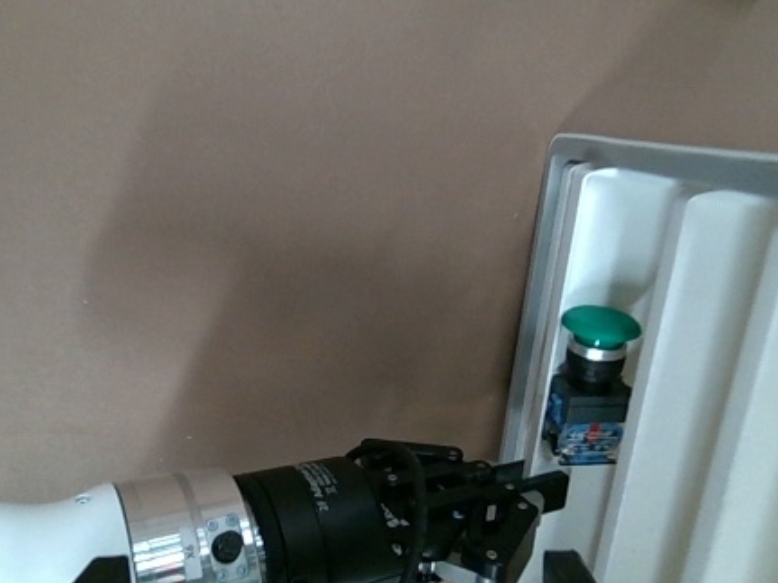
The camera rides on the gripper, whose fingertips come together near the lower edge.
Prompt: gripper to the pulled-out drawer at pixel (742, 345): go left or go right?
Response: right

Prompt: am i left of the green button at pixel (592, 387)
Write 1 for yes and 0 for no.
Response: 1

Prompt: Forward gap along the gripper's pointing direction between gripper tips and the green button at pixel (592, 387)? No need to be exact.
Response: roughly 17 centimeters

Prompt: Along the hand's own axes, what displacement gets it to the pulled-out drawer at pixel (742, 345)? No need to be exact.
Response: 14 centimeters right, 4 centimeters up, 8 centimeters forward

